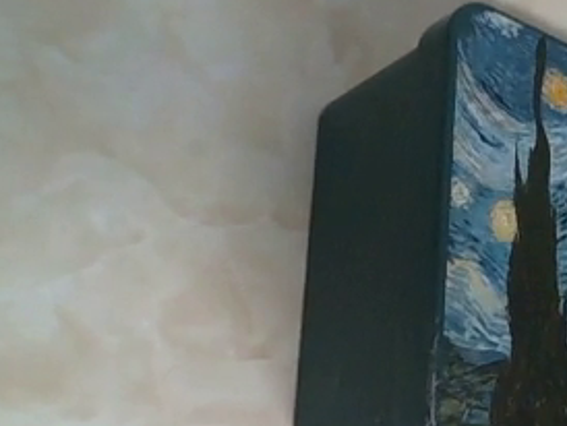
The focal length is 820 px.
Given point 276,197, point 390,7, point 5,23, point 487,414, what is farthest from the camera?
point 390,7

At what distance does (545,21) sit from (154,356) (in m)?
0.225

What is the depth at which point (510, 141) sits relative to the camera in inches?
8.69

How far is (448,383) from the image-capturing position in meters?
0.193

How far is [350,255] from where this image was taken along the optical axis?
243mm

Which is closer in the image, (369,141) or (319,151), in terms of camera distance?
(369,141)

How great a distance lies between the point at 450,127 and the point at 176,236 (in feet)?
0.292

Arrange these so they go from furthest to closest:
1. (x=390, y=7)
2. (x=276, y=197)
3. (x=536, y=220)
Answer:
1. (x=390, y=7)
2. (x=276, y=197)
3. (x=536, y=220)

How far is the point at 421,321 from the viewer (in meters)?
0.201

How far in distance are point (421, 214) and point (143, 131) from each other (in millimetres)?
90

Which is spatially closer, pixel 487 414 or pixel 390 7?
pixel 487 414

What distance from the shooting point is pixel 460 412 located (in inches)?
7.59

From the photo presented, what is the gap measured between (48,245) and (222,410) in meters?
0.068

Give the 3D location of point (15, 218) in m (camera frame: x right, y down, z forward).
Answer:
(-0.071, 0.002, 0.231)

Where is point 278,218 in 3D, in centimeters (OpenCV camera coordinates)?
(-0.1, 0.2, 26.9)

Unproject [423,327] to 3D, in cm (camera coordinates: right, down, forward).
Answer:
(3.5, 2.8, 19.9)

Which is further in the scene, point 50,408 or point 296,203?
point 296,203

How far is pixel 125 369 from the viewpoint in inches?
9.23

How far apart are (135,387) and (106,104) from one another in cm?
8.2

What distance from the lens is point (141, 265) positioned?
9.60 inches

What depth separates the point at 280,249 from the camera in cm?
26.7

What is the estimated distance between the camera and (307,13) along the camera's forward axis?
0.960ft

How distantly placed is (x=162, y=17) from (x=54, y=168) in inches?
2.38
